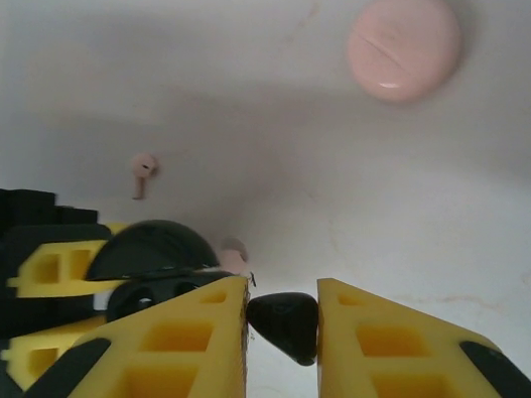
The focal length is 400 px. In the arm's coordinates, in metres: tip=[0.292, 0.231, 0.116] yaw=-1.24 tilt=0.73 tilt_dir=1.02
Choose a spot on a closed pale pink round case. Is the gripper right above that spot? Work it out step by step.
Closed pale pink round case: pixel (403, 42)
Going straight down, the gripper lands at: (283, 297)
Gap right in the picture ~ 0.011 m
Gap up in the picture ~ 0.087 m
Picture right, in the arm's axes = (cos(yaw), sin(yaw)) = (cos(-1.24), sin(-1.24)) = (0.325, -0.946)
Picture up, in the arm's axes = (-sin(yaw), cos(yaw)) = (0.946, 0.325)
Move = gap right * picture right + gap up * picture up = 0.011 * (0.325, -0.946) + 0.087 * (0.946, 0.325) = (0.086, 0.018) m
Goal = tip + move = (0.292, 0.231) + (0.086, 0.018) = (0.378, 0.249) m
Length of the move = sqrt(0.086**2 + 0.018**2) = 0.088 m
Lined up (within 0.02 m)? 0.088 >= 0.02, so no
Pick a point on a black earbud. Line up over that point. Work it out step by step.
Black earbud: pixel (288, 325)
Going straight down, the gripper lands at: (283, 297)
Gap right in the picture ~ 0.005 m
Gap up in the picture ~ -0.004 m
Picture right, in the arm's axes = (cos(yaw), sin(yaw)) = (cos(-1.24), sin(-1.24)) = (0.325, -0.946)
Picture up, in the arm's axes = (-sin(yaw), cos(yaw)) = (0.946, 0.325)
Move = gap right * picture right + gap up * picture up = 0.005 * (0.325, -0.946) + (-0.004) * (0.946, 0.325) = (-0.002, -0.006) m
Goal = tip + move = (0.292, 0.231) + (-0.002, -0.006) = (0.290, 0.225) m
Length of the move = sqrt((-0.002)**2 + (-0.006)**2) = 0.006 m
Already lined up (within 0.02 m)? 0.006 < 0.02, so yes
